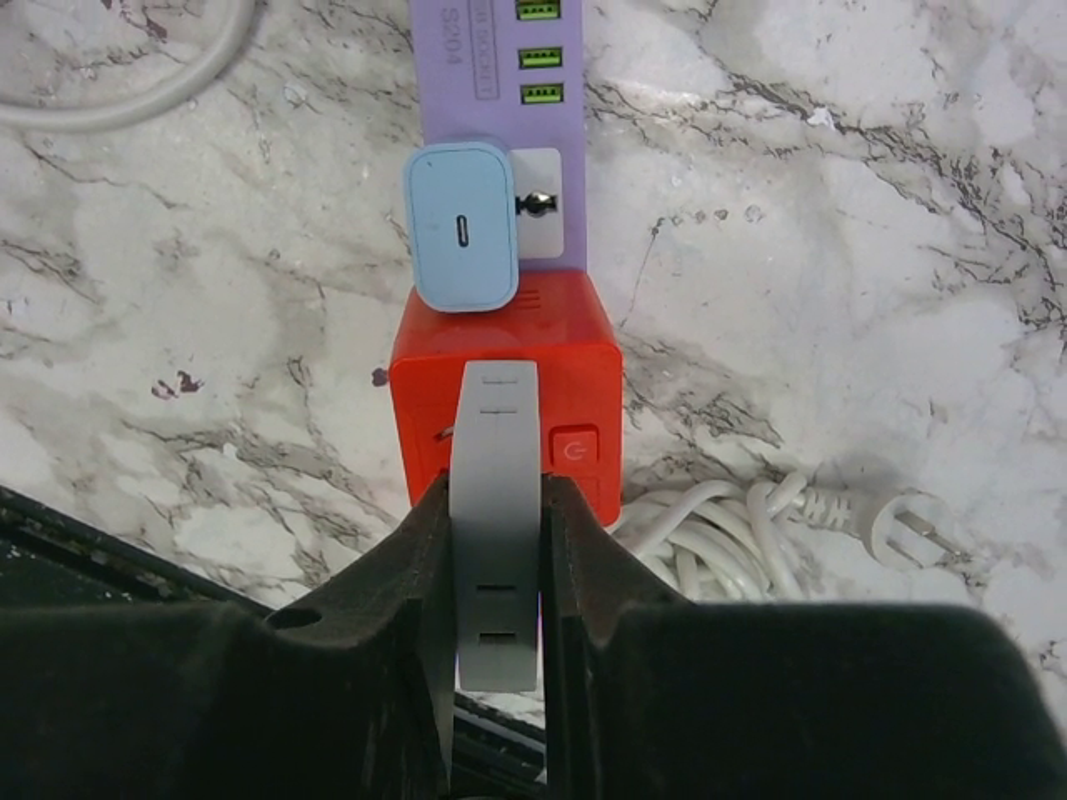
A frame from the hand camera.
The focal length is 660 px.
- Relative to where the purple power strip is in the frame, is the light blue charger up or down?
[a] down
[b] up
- a
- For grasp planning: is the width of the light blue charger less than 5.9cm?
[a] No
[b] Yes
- b
